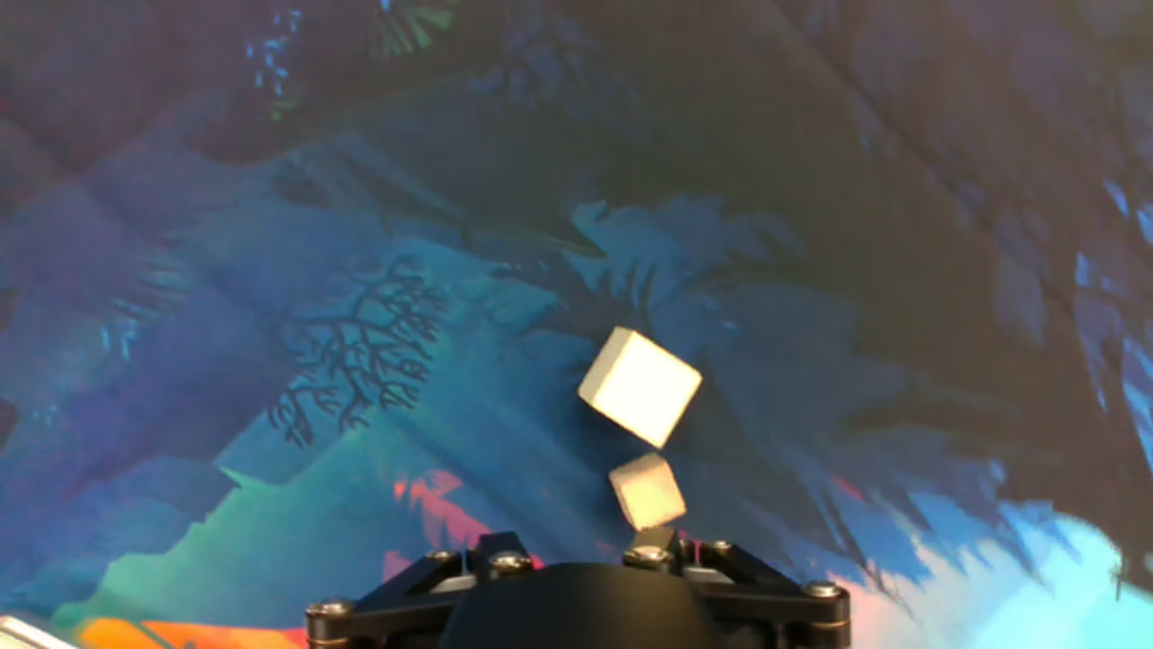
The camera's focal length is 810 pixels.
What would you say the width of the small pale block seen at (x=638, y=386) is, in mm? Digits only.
38
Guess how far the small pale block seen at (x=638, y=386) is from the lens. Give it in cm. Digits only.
29.2
